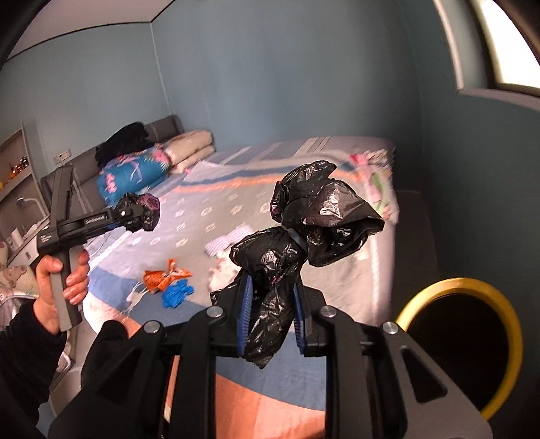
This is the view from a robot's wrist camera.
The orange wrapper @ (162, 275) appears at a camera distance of 0.5 metres.
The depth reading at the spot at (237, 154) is 1.8 metres.
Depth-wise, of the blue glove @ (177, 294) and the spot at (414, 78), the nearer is the blue glove @ (177, 294).
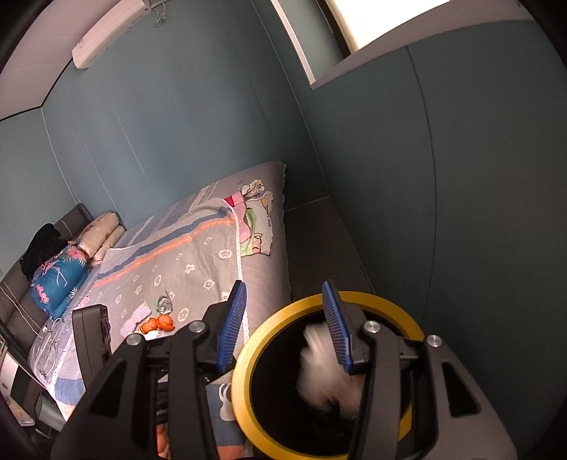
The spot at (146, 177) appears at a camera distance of 1.7 metres.
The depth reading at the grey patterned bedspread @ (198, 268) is 0.7 metres.
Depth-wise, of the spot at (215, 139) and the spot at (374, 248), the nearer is the spot at (374, 248).
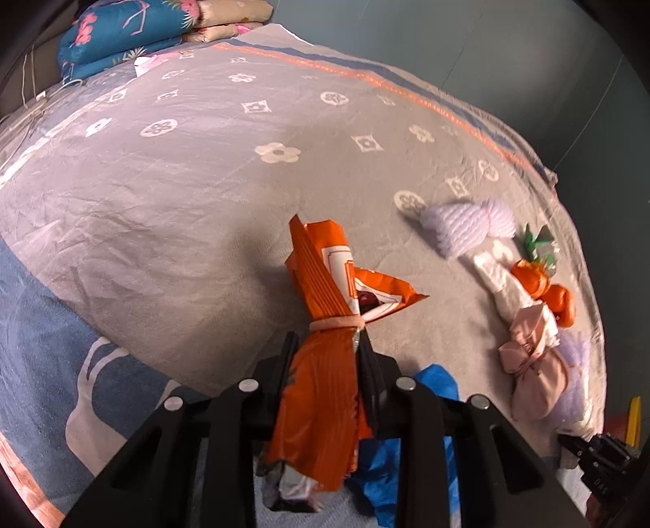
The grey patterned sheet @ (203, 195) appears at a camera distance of 0.2 metres.
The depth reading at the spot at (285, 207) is 0.2 metres.
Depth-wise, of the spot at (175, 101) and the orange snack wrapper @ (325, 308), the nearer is the orange snack wrapper @ (325, 308).
